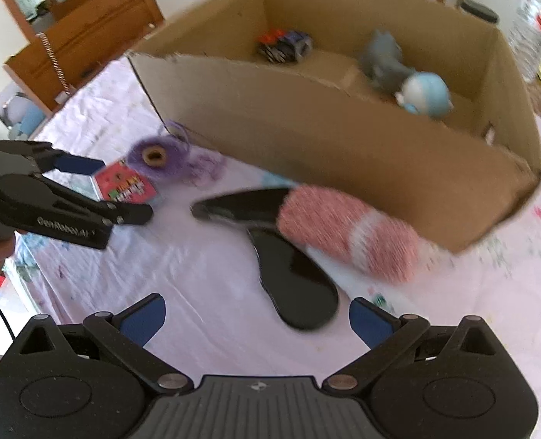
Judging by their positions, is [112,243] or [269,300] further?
[112,243]

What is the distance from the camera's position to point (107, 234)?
0.156 m

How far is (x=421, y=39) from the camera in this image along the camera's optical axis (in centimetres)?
23.5

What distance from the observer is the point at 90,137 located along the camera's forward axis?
0.983ft

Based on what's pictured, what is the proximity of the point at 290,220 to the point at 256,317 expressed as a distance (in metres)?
0.072

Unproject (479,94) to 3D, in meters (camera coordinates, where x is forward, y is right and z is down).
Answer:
(0.233, 0.233, -0.141)

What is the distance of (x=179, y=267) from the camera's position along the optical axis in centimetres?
20.5

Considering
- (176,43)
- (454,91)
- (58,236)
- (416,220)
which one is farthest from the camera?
(454,91)

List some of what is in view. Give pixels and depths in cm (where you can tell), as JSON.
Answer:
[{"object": "grey toy", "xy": [384, 62], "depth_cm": 23.8}, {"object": "blue-white toy", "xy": [426, 93], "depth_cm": 21.4}, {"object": "dark cube", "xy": [284, 45], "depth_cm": 29.5}, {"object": "cardboard box", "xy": [345, 129], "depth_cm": 14.3}, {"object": "black case", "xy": [291, 276], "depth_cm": 18.1}, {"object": "water bottle", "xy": [534, 18]}]

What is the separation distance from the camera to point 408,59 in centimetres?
26.5

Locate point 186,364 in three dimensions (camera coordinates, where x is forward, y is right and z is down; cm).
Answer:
(16.9, -5.6, 9.7)

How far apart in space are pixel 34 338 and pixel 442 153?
0.178 m

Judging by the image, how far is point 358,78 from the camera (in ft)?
0.934

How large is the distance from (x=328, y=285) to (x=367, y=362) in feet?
0.370

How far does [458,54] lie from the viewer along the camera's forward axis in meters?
0.220

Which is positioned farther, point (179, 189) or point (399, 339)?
point (179, 189)

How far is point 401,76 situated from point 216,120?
0.184 metres

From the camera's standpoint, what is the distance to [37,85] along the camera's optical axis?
39.5cm
